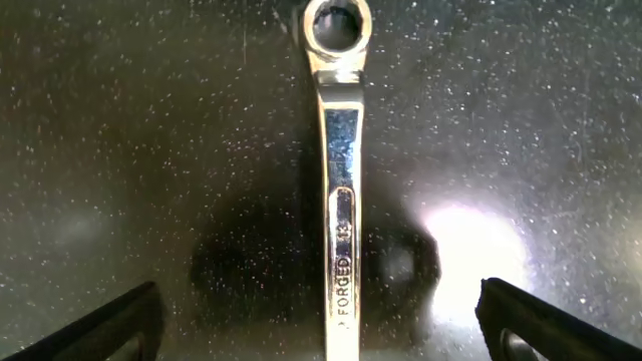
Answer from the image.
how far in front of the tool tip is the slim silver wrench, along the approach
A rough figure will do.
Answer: 6cm
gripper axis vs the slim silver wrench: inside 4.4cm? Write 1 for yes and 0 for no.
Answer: 0
